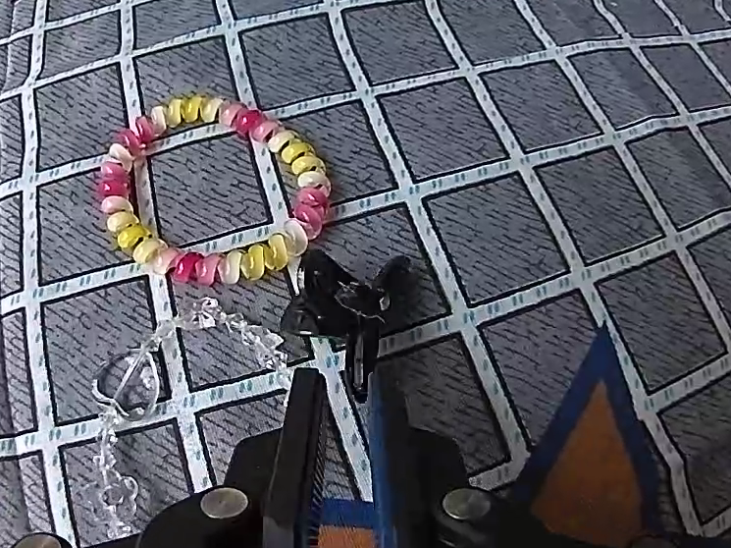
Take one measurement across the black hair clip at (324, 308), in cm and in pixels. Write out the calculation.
True span ≈ 2.4 cm
Edges: (293, 297), (380, 329)
Apparent span = √((380 − 293)² + (329 − 297)²) = 93 px
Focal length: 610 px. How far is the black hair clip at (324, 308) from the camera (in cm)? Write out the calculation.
Depth = focal length × true span ÷ apparent span = 610 × 2.4 ÷ 93 = 15.7 cm
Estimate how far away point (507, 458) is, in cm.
14.4
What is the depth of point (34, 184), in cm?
18.2
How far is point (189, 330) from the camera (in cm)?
15.9
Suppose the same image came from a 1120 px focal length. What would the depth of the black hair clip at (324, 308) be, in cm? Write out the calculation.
Depth = focal length × true span ÷ apparent span = 1120 × 2.4 ÷ 93 = 28.9 cm
